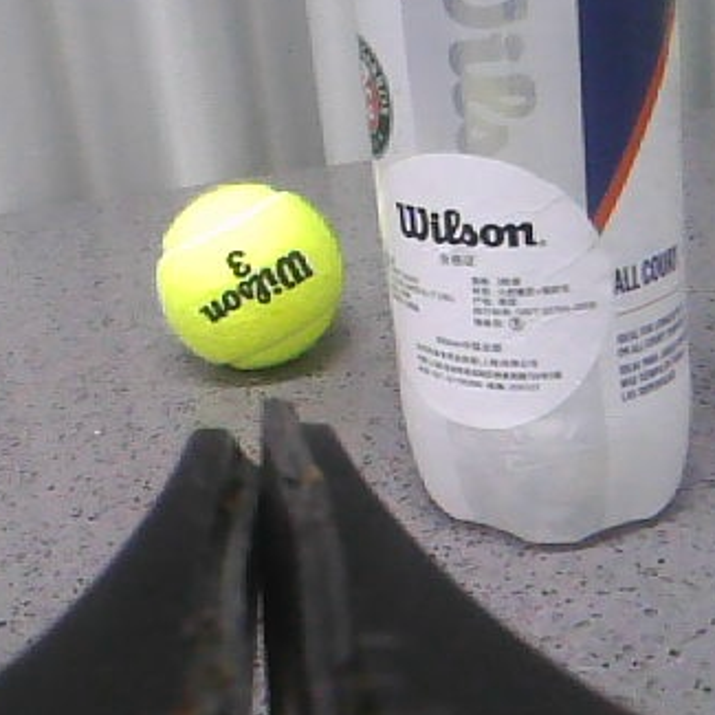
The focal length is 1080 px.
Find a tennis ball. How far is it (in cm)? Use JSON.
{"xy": [249, 273], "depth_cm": 36.6}
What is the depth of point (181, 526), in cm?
9.0
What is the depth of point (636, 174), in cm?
24.2
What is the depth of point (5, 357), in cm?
44.7
